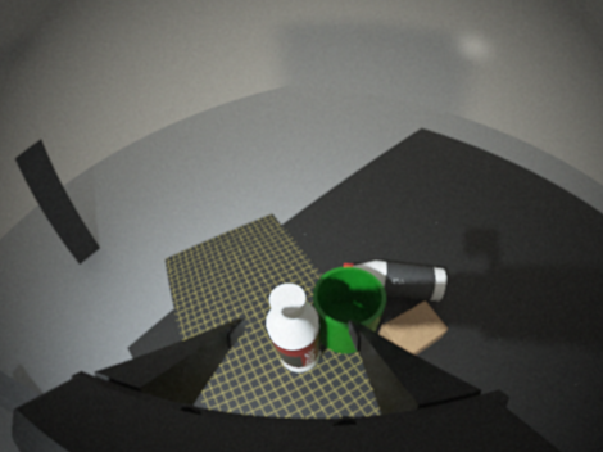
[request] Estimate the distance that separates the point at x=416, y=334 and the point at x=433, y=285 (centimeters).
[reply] 7.4 centimetres.
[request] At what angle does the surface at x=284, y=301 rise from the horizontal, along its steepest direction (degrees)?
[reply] 0 deg.
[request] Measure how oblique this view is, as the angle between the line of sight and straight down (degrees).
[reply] 50 deg.
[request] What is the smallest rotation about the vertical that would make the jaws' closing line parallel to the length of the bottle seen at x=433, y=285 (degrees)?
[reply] 12 deg.
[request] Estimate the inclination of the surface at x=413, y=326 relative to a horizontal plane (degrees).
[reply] 0 deg.
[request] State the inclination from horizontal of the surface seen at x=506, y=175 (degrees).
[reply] 0 deg.
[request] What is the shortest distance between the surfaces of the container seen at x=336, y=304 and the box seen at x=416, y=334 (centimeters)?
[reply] 0.6 centimetres.
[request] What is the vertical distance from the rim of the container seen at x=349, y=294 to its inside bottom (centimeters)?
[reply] 7.2 centimetres.
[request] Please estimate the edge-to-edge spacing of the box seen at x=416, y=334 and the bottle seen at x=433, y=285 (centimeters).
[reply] 1.0 centimetres.
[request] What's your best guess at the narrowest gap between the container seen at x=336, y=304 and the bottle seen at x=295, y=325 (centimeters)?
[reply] 0.4 centimetres.
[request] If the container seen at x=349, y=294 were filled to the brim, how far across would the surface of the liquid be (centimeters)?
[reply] 7.3 centimetres.
